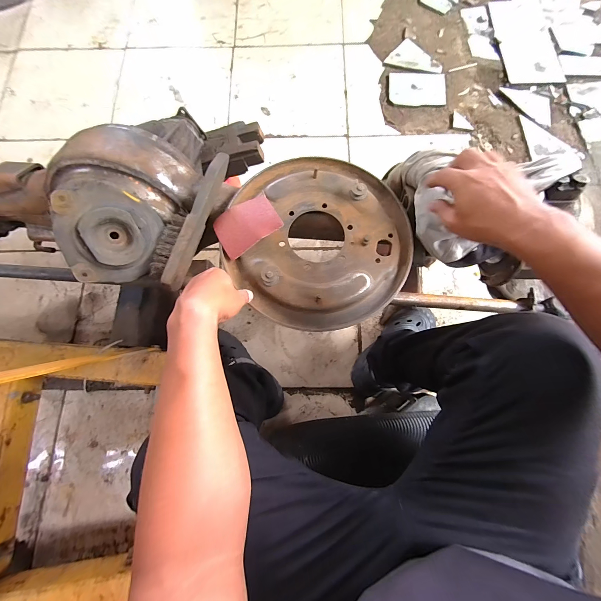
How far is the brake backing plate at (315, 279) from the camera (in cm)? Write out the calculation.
Opposite edges: (221, 252), (413, 252)
True size across the view ≈ 31.2 cm
Size in pixels = 413 - 221 = 192 px
Focal length ≈ 270 px
Distance from the camera = focal length · true size / size in pixels = 270 · 31.2 / 192 = 43.9 cm
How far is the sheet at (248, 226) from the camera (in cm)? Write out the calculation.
Opposite edges: (219, 242), (272, 205)
True size across the view ≈ 10.4 cm
Size in pixels = √((272 - 219)² + (242 - 205)²) = 65 px
Distance from the camera = focal length · true size / size in pixels = 270 · 10.4 / 65 = 43.2 cm
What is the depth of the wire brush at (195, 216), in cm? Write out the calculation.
Opposite edges: (222, 153), (168, 287)
True size across the view ≈ 23.5 cm
Size in pixels = √((222 - 168)² + (287 - 153)²) = 144 px
Distance from the camera = focal length · true size / size in pixels = 270 · 23.5 / 144 = 44.1 cm
